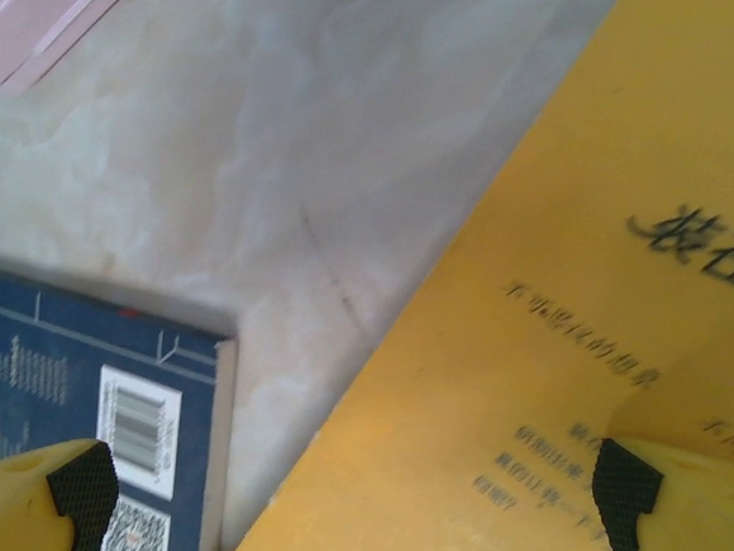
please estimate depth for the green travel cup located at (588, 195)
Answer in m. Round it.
I don't see any green travel cup in this image.

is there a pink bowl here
no

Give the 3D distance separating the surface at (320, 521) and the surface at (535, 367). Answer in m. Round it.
0.06 metres

